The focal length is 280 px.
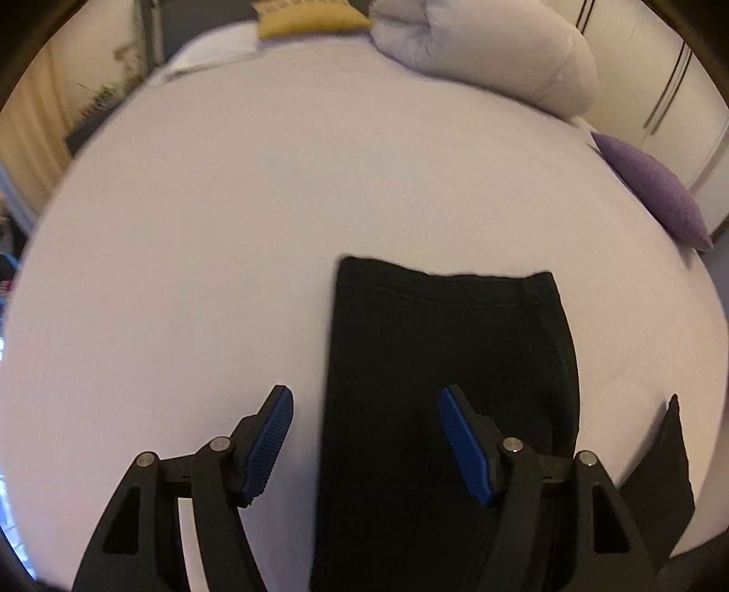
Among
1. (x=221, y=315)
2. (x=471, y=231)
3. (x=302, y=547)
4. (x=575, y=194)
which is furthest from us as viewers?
(x=575, y=194)

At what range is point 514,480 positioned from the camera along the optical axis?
0.055 m

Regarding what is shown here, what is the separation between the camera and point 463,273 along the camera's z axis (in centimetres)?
20.1

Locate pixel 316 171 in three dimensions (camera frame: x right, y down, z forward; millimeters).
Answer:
(-45, -137, 241)

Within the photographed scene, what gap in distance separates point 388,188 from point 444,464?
22.4cm

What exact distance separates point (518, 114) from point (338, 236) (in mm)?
606

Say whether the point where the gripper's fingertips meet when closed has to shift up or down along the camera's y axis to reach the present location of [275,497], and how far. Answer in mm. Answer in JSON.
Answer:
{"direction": "down", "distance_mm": 60}

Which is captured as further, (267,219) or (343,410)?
(267,219)

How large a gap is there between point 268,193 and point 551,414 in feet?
0.906

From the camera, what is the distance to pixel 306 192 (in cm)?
22.5

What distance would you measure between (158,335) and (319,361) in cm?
11.5

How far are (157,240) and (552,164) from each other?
0.556 m

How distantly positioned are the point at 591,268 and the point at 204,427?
1.240ft

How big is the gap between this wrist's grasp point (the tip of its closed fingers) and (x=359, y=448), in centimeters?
3.4

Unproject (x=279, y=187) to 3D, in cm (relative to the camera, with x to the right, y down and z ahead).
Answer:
(-7.7, -11.4, 22.5)

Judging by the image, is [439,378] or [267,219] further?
[267,219]

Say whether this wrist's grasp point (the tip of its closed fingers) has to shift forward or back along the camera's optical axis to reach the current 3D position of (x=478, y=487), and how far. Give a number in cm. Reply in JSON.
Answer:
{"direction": "back", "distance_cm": 6.6}

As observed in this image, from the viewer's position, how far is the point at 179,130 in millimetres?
285

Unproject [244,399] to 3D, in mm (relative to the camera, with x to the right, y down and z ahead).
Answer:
(-68, 48, 143)

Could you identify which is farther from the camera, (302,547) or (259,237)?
(259,237)

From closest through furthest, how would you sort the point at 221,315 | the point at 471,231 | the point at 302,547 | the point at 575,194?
the point at 302,547
the point at 221,315
the point at 471,231
the point at 575,194

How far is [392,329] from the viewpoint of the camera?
0.533 feet

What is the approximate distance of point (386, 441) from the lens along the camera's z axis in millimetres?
136

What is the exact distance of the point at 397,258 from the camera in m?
0.199

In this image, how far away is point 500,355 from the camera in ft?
0.501

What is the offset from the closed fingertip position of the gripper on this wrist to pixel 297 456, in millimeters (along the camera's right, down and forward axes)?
(-36, 39, 2)

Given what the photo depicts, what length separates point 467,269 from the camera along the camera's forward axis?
203mm
